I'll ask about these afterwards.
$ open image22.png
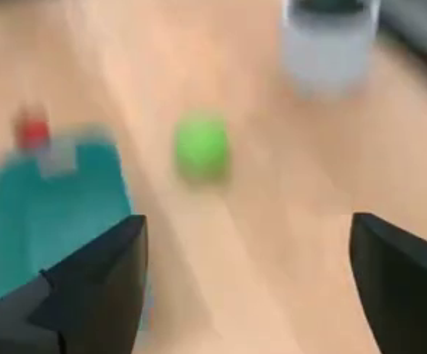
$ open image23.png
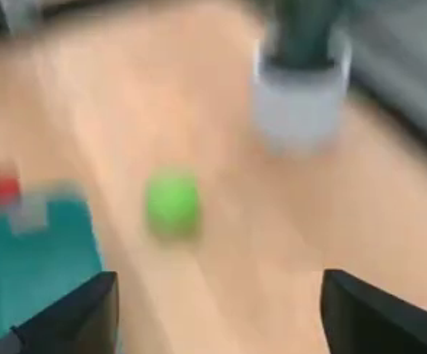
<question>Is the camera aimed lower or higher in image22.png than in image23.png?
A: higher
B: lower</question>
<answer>B</answer>
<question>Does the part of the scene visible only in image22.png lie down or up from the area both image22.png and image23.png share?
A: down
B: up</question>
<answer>A</answer>
